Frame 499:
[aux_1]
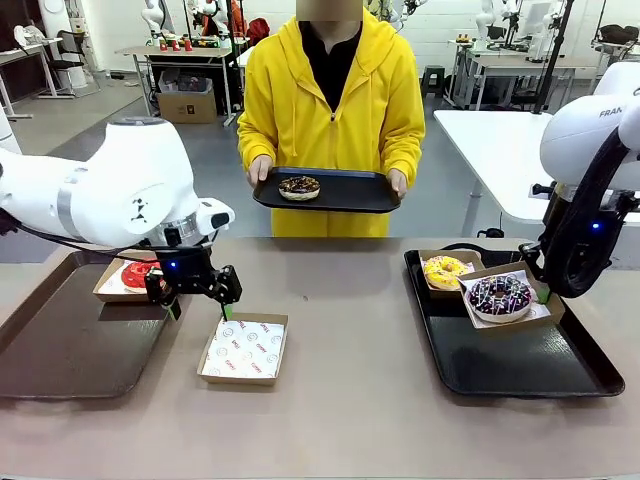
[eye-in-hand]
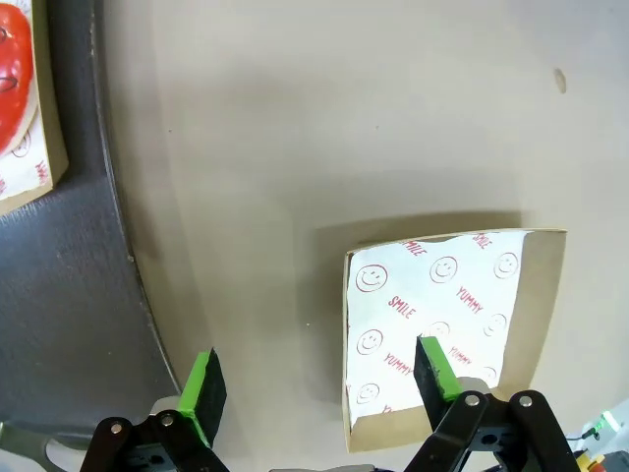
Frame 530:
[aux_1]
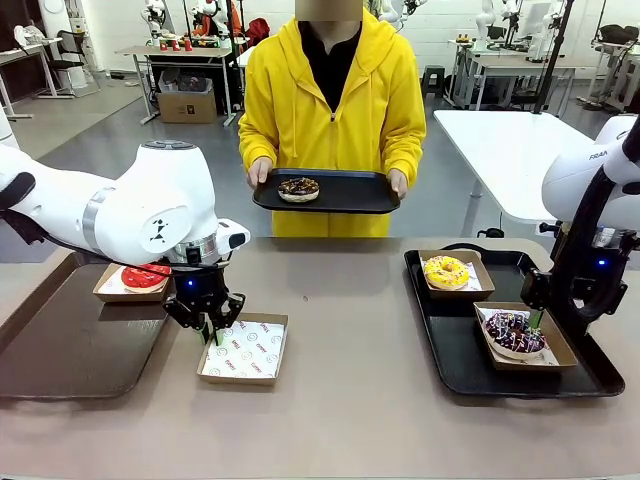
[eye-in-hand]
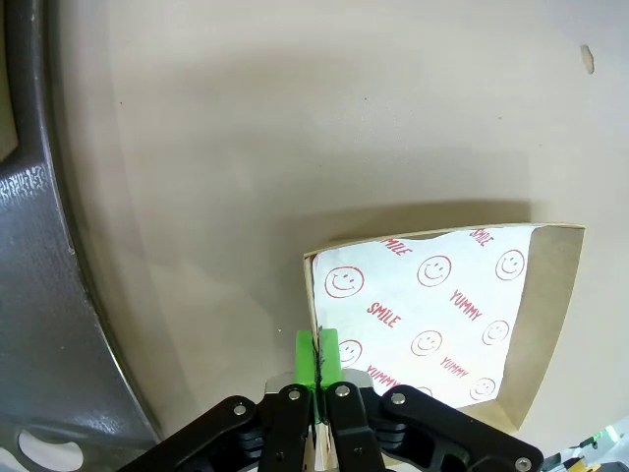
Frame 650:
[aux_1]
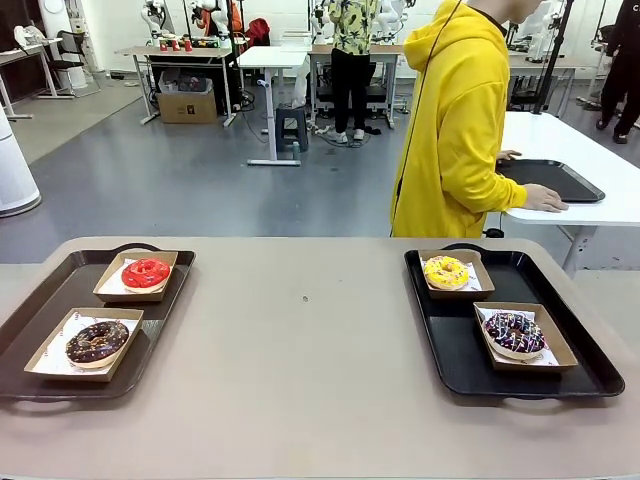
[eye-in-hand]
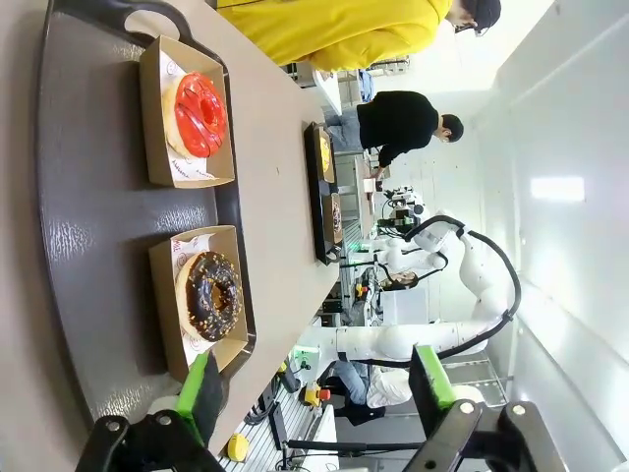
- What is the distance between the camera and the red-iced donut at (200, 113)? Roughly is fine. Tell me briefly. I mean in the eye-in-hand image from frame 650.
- Close to 32 cm.
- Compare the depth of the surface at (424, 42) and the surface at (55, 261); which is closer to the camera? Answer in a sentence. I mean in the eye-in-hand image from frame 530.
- The closer one is the surface at (424, 42).
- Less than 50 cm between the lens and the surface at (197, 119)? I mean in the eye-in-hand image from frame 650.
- Yes
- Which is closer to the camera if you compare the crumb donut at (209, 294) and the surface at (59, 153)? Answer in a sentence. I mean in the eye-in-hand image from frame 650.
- The surface at (59, 153) is closer to the camera.
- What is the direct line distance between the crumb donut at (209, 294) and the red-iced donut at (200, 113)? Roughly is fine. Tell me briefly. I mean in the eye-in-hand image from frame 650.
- ~18 cm
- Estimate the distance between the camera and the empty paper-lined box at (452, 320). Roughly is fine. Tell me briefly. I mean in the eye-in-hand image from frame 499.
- Close to 21 cm.
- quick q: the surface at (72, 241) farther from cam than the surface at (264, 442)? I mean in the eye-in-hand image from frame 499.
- No
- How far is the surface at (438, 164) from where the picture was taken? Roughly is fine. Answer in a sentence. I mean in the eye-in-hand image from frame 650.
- I'd say 461 cm.
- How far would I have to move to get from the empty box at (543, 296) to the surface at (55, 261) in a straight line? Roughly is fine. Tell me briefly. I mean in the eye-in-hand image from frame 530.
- Roughly 25 cm.
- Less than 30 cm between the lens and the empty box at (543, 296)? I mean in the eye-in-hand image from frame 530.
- Yes
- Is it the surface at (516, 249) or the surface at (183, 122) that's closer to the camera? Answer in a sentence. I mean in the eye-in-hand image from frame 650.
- The surface at (183, 122) is nearer.
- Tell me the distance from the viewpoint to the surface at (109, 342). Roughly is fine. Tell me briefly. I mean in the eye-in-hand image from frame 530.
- Depth: 17 cm.
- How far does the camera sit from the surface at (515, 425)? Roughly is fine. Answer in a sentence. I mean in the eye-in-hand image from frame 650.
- It's 8 cm away.
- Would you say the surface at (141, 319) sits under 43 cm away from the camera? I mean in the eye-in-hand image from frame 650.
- Yes
